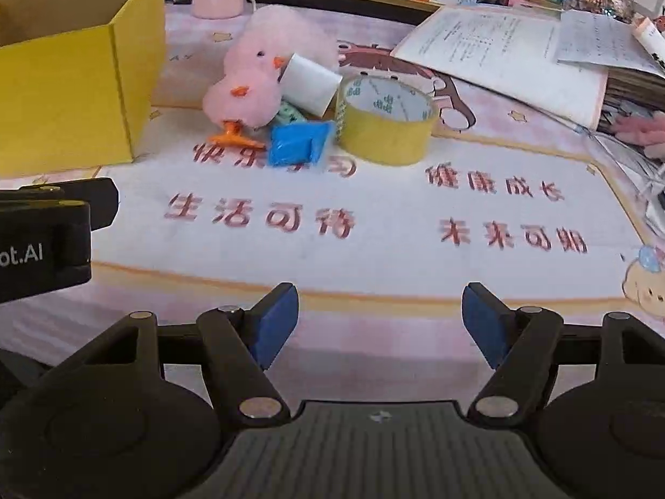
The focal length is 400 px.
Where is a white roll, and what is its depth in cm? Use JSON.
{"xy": [312, 85], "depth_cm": 34.8}
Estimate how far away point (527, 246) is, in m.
0.30
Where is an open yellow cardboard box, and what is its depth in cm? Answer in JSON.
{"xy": [53, 90], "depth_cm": 21.1}
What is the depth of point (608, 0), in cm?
64.1
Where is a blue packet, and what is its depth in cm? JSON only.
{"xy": [301, 144], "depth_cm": 30.8}
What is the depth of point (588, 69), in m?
0.47
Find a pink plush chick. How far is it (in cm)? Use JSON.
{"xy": [253, 85], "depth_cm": 28.3}
